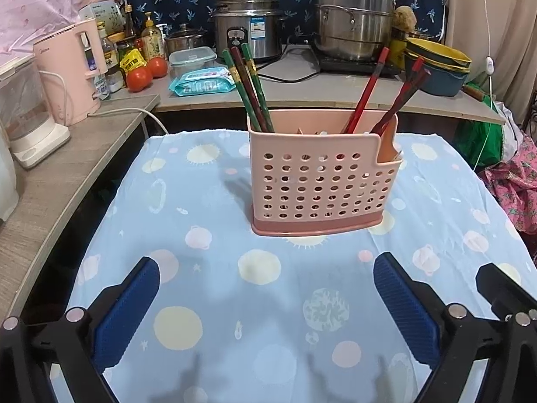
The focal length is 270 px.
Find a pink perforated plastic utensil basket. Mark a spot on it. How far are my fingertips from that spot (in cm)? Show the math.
Where the fingertips would meet: pixel (263, 248), depth ≈ 13.1 cm
Pink perforated plastic utensil basket: pixel (313, 185), depth ≈ 29.7 cm
Forward = object depth - fingertip depth = 29.7 - 13.1 = 16.6 cm
Right of the fingertips ≈ 5.5 cm
Down from the fingertips ≈ -2.7 cm
Total distance = √(forward² + right² + down²) = √(16.6² + 5.5² + (-2.7)²) = 17.7 cm
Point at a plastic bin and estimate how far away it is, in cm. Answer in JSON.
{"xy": [194, 58], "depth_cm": 75.6}
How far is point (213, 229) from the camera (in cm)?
34.7
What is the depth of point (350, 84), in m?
0.722
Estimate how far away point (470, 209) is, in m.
0.360
